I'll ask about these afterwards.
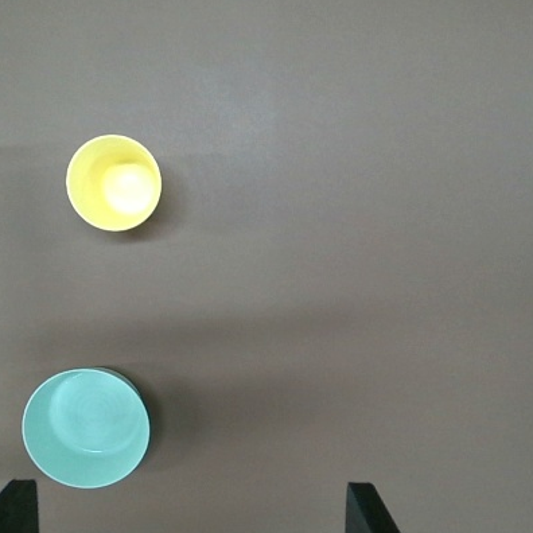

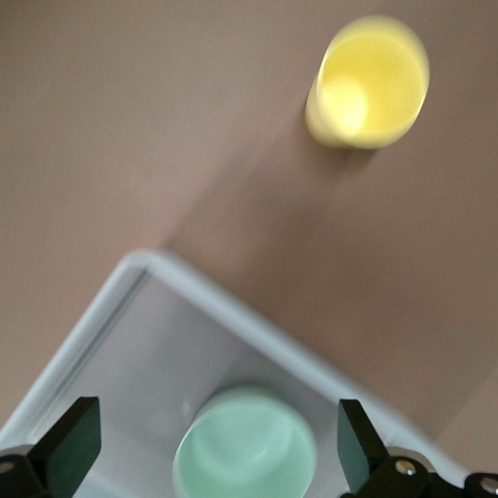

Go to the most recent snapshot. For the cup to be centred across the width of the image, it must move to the left.
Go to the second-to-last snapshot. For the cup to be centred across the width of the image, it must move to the right.
